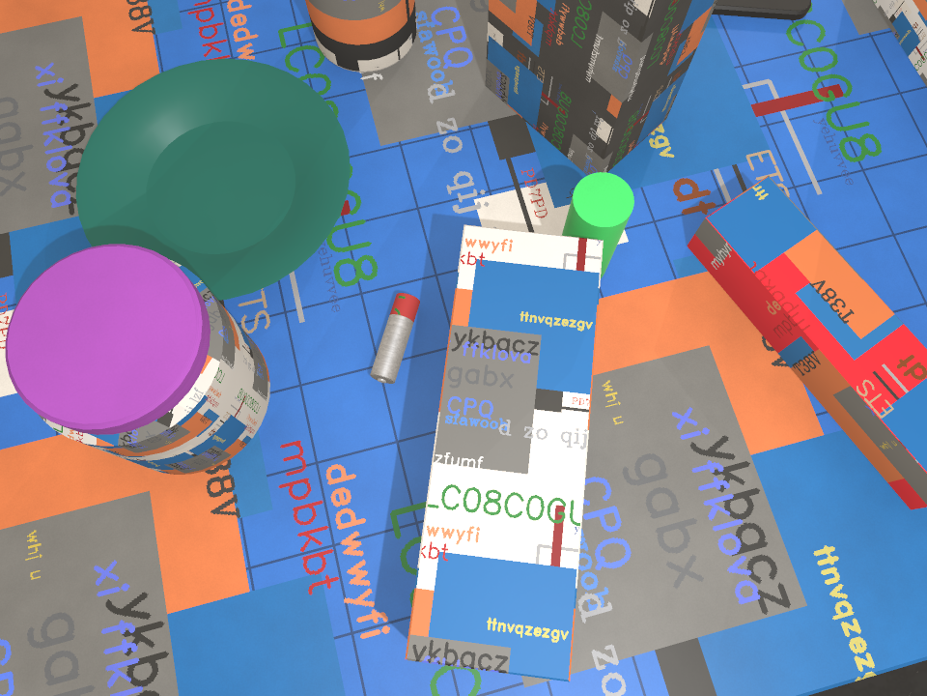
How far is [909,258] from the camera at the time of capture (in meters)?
0.46

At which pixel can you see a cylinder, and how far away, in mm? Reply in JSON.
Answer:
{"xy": [600, 212], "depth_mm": 378}

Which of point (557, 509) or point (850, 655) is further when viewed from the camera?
point (850, 655)

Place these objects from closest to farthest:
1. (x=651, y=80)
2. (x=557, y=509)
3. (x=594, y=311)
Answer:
1. (x=557, y=509)
2. (x=594, y=311)
3. (x=651, y=80)

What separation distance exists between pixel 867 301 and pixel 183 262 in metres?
0.38

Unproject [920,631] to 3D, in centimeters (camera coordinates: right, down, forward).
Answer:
(23.4, 14.5, 39.3)

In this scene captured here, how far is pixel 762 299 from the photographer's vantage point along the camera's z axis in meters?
0.42

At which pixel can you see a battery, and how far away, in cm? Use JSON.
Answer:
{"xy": [395, 338], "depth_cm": 42.5}

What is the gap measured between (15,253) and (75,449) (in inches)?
5.03

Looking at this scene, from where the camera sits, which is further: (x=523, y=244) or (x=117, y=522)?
(x=117, y=522)

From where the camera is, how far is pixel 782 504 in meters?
0.41

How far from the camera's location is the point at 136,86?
469 mm

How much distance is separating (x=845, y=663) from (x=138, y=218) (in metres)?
0.46

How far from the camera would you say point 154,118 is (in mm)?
471

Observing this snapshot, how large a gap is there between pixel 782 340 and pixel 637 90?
6.20 inches

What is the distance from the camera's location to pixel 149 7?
50.9cm

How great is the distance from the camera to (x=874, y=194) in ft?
1.53

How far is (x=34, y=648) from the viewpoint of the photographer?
1.285 feet

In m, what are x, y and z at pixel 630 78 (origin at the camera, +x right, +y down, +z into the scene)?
(0.081, -0.130, 0.373)
